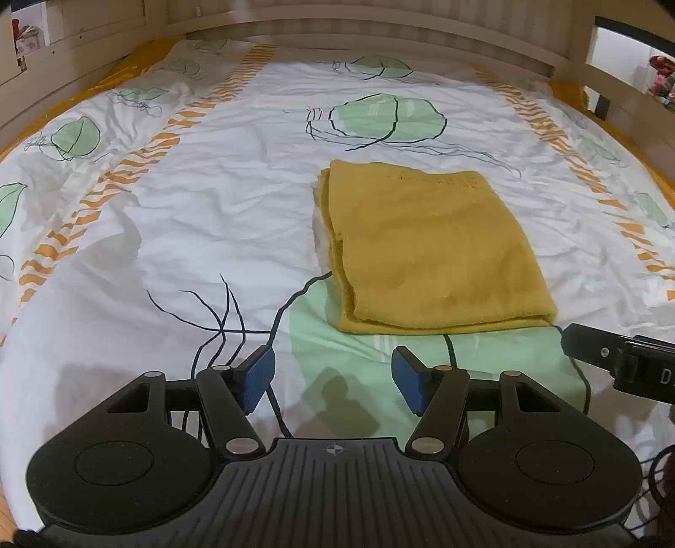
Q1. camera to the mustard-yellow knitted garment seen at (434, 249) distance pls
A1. Estimated at 28.9 cm.

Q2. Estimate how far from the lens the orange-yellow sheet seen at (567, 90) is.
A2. 87.6 cm.

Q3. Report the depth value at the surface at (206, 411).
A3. Looks like 7.4 cm.

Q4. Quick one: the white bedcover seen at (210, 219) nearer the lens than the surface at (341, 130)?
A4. yes

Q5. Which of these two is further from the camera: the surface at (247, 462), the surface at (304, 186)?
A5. The surface at (304, 186).

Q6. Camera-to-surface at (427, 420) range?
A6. About 7.1 cm from the camera.

